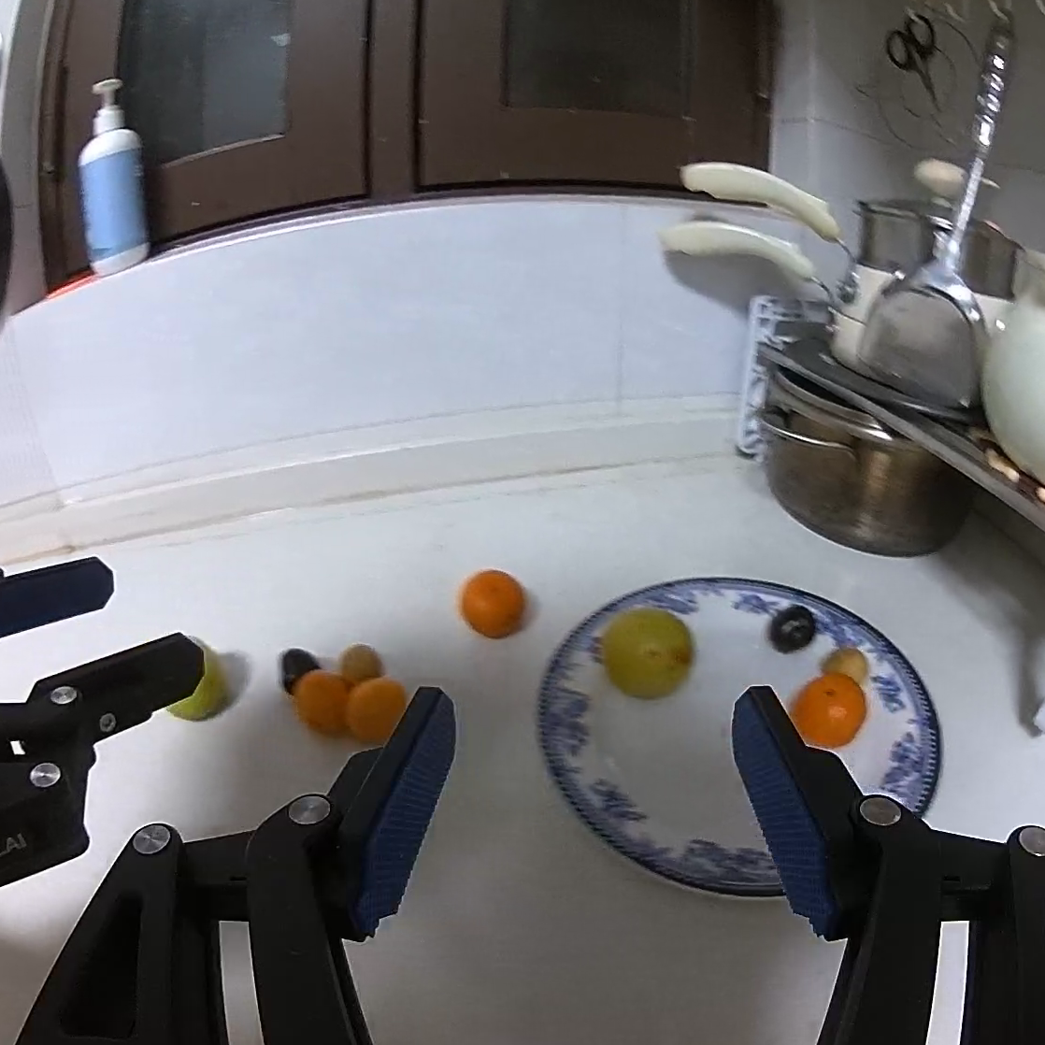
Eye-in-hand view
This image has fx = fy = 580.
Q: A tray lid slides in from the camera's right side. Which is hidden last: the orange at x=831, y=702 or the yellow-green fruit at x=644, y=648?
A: The yellow-green fruit.
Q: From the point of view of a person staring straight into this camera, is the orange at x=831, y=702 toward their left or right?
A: Left.
